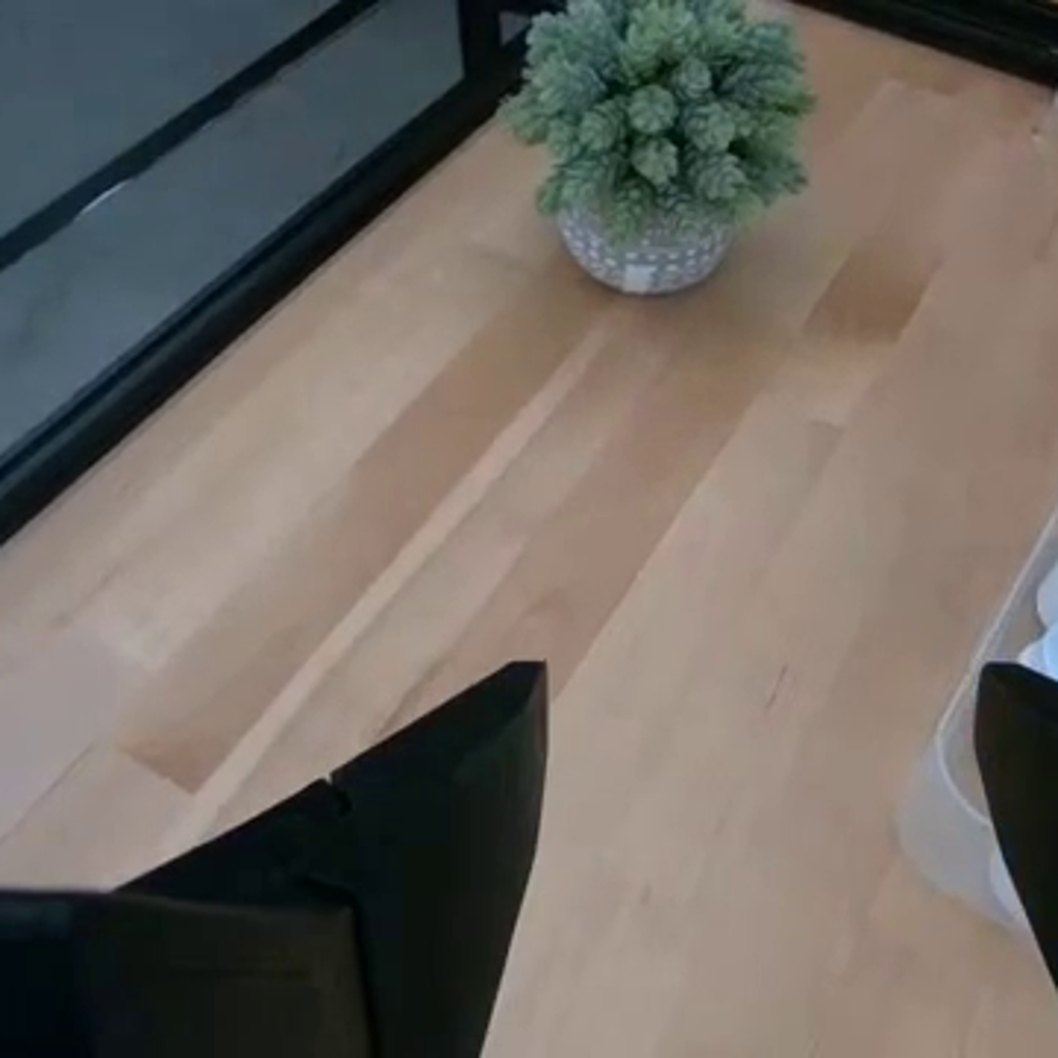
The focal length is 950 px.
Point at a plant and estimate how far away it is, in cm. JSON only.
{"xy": [659, 101], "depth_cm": 42.1}
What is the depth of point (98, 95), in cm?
217.5
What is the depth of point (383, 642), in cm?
39.9
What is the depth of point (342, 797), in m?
0.072
